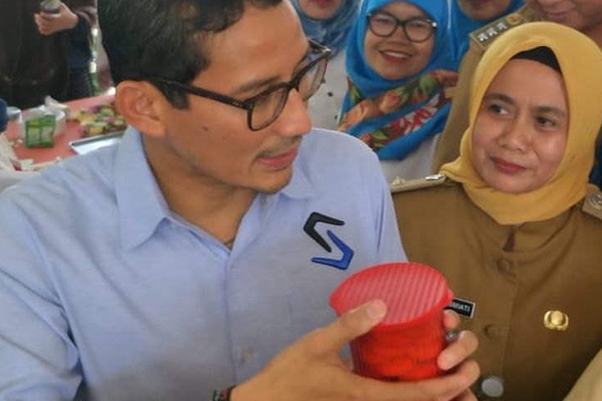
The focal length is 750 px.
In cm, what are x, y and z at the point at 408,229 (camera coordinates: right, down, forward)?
(30, 8, 203)

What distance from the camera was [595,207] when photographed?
6.29 feet

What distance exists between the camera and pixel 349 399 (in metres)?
1.04

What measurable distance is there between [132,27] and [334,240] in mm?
540

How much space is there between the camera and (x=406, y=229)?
6.67 ft

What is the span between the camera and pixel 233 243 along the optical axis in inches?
55.0

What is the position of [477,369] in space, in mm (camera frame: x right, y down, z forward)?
(259, 249, 1087)

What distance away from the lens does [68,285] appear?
1318 millimetres

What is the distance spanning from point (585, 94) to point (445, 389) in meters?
1.13

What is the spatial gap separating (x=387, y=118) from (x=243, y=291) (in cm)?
171

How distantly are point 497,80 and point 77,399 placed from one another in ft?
4.14

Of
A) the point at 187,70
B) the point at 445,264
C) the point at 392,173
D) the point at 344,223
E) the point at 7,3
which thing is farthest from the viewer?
the point at 7,3

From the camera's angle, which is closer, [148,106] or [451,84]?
[148,106]

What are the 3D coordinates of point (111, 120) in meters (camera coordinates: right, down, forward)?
(-0.96, -0.41, 3.86)

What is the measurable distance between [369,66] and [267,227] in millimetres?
1758

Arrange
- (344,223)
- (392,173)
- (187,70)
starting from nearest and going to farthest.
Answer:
(187,70)
(344,223)
(392,173)

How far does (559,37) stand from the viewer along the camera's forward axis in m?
1.91

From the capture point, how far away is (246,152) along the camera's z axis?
1.30 m

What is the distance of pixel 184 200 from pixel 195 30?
1.14ft

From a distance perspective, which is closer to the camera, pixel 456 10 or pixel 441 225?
pixel 441 225

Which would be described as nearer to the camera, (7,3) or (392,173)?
(392,173)

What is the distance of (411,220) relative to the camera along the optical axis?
2036mm

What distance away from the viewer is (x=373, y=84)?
3.02m
